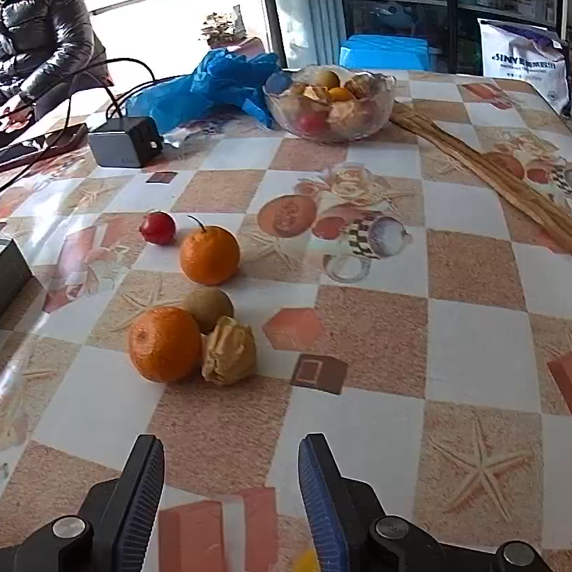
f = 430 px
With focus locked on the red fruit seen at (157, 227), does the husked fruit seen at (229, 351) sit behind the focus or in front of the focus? in front of the focus
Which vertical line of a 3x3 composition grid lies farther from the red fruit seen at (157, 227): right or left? right
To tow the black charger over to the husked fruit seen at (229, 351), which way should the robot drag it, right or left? right
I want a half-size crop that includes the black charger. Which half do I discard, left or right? right
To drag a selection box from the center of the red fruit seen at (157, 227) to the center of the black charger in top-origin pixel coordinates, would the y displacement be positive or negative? negative
